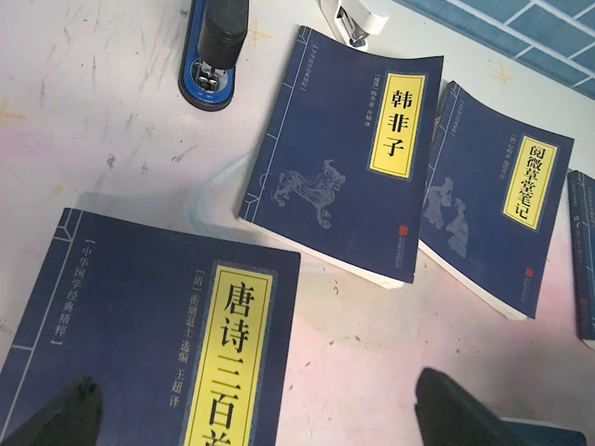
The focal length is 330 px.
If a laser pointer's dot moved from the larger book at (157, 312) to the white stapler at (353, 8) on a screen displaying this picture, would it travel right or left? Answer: right
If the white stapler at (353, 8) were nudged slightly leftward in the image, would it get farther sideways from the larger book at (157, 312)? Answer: no
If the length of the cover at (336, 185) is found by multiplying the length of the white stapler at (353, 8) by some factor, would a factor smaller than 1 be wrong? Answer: yes
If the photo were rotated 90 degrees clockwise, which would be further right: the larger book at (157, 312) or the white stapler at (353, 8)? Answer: the white stapler
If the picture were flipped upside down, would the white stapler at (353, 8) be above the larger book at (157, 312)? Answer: no
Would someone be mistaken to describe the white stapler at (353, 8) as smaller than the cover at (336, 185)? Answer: no
